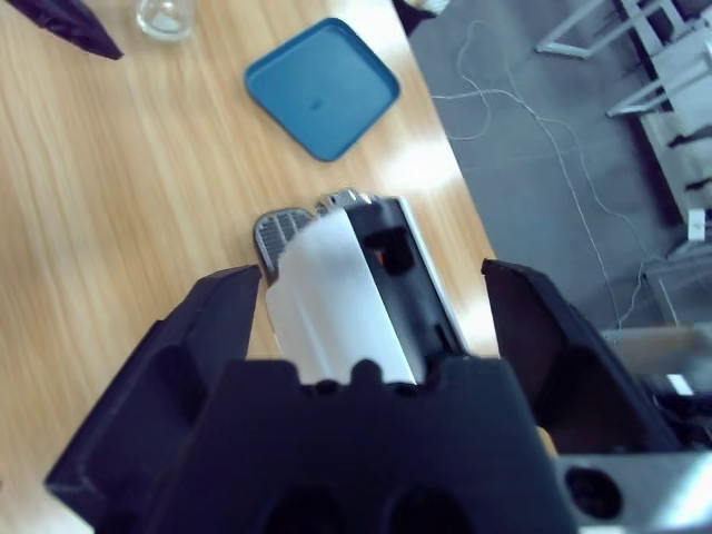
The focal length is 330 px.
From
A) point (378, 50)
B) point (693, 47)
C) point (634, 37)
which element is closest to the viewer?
point (378, 50)

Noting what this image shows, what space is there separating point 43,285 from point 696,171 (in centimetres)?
428.4

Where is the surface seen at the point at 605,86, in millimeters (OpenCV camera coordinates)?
(1995, -1637, 2696)

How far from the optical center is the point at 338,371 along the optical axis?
0.829 ft

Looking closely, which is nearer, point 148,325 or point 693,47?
point 148,325

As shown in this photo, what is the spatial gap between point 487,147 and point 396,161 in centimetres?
156.9

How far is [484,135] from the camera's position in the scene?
1.856 m

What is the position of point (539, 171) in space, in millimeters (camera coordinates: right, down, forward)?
(1062, -682, 2021)

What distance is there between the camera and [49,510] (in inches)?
10.92

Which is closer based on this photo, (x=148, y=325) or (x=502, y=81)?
(x=148, y=325)

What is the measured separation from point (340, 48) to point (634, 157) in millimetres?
3169

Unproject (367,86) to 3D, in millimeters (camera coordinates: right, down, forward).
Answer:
(3, -317, 532)

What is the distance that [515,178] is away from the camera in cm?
190.2

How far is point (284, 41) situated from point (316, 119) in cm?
12.4

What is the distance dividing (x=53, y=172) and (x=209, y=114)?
0.178m

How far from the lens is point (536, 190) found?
1.970 metres

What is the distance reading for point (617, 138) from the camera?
259.4 centimetres

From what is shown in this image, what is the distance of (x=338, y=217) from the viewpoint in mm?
230

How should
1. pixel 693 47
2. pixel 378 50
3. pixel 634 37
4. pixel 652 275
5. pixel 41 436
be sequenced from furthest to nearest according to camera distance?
pixel 634 37 > pixel 693 47 > pixel 652 275 > pixel 378 50 > pixel 41 436

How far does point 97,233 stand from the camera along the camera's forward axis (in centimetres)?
33.5

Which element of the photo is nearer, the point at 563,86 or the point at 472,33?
the point at 472,33

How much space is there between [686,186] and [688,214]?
1.019 ft

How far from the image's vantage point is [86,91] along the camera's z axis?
0.352 meters
